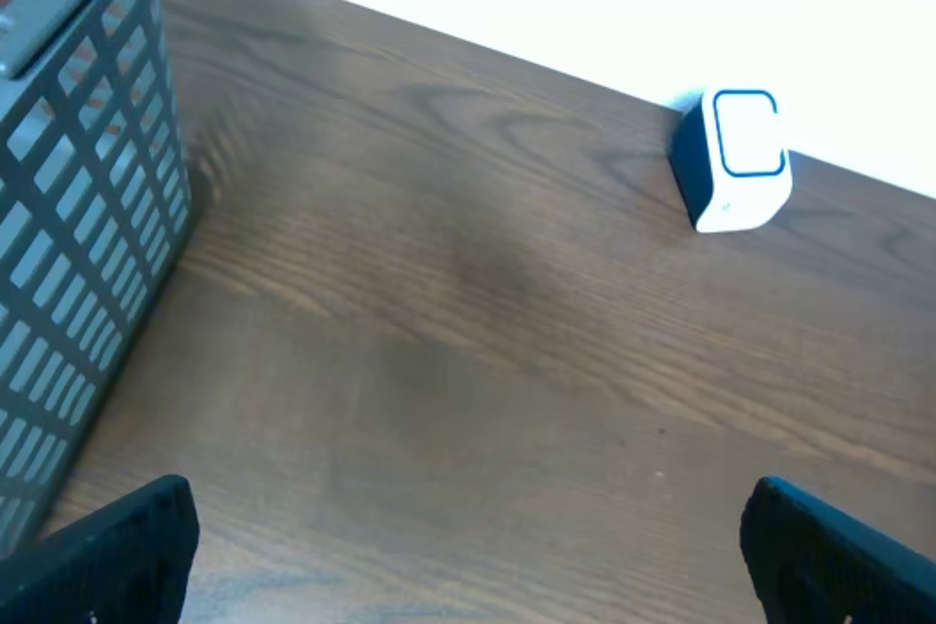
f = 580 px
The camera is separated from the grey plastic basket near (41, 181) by 23.8 cm.
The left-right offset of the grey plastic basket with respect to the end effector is 17.7 cm left.
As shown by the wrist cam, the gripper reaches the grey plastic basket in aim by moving up.
